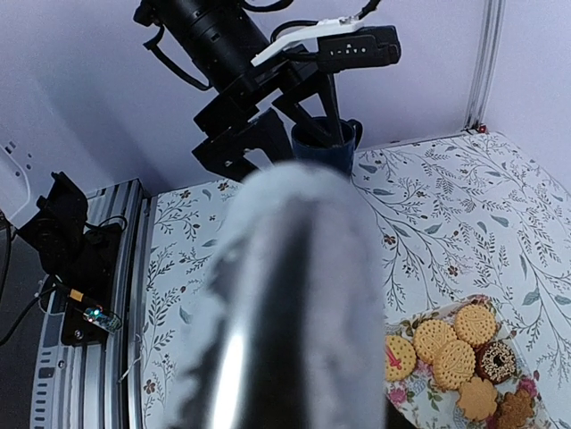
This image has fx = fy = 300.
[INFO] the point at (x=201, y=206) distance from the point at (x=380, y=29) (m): 0.361
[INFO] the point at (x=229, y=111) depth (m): 0.195
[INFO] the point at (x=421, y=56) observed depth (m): 0.478
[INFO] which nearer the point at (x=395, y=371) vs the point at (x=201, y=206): point at (x=395, y=371)
